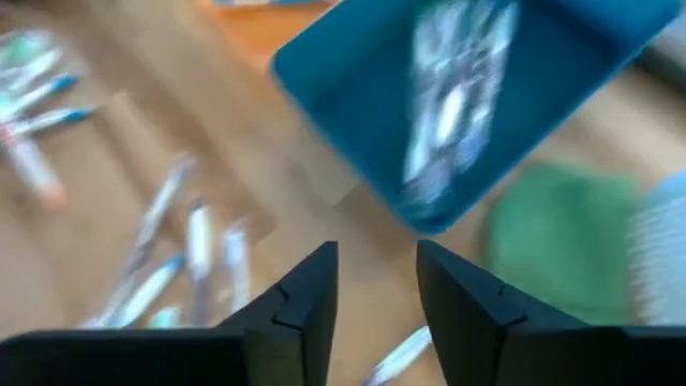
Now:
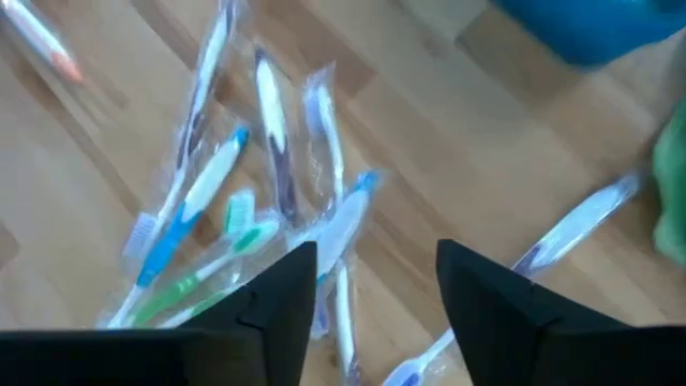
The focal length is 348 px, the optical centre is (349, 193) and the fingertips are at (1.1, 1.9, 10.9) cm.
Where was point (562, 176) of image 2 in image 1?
[397, 314]
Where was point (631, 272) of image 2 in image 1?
out of view
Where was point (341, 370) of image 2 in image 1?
out of view
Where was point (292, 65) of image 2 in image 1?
[219, 215]
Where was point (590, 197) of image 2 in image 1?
[414, 333]
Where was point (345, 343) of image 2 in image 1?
out of view
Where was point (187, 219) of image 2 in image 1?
[121, 325]
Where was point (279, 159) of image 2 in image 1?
[200, 281]
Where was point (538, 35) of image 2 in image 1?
[388, 207]
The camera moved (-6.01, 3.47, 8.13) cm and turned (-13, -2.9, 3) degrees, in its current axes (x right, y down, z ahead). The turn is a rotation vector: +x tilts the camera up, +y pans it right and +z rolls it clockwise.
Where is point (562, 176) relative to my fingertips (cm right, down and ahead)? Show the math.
Match in image 1: (397, 314)
Lens distortion: small
With the camera's turn undone = (397, 314) rotated by (13, 2.9, -3) degrees = (416, 228)
Disparity in x = 416 - 562 = -146 px
Pixels from centre = 416 - 349 = 67 px
Depth = (focal length * move right - pixels from centre * move ahead) / disparity = (348 * (-6.01) - 67 * 8.13) / (-146) = (-2091.48 - 544.71) / (-146) = -2636.19 / (-146) = 18.1 cm
Right of the camera = (x - centre x) * depth / focal length = (562 - 349) * 18.1 / 348 = 11.1 cm
Down from the camera = (y - centre y) * depth / focal length = (176 - 193) * 18.1 / 348 = -0.9 cm
Offset = (right, down, depth) - fingertips = (11.1, -0.9, 18.1) - (1.1, 1.9, 10.9) = (10.0, -2.8, 7.2) cm
Between the fingers? no
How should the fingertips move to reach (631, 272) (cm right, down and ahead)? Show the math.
Match in image 1: out of view, so can't triangulate
Estimated depth ~ 17.4 cm
Right of the camera ~ 14.3 cm
Down from the camera ~ 4.1 cm
Offset = (right, down, depth) - fingertips = (14.3, 4.1, 17.4) - (1.1, 1.9, 10.9) = (13.2, 2.2, 6.5) cm
Between the fingers? no
